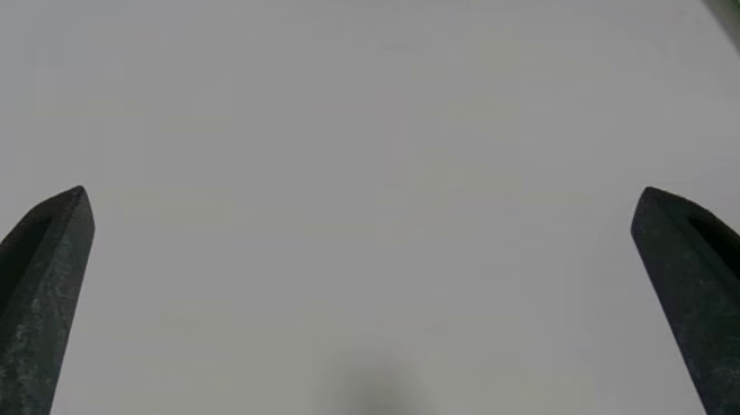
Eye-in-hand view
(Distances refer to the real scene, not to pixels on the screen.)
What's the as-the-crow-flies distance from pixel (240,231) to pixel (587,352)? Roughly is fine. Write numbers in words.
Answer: one hundred fourteen millimetres
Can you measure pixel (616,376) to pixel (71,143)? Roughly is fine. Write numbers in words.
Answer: two hundred six millimetres
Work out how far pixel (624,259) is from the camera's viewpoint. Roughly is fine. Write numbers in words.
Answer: two hundred forty millimetres
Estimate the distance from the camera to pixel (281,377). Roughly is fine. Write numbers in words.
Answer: two hundred four millimetres
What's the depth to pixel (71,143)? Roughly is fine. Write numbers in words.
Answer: two hundred seventy millimetres
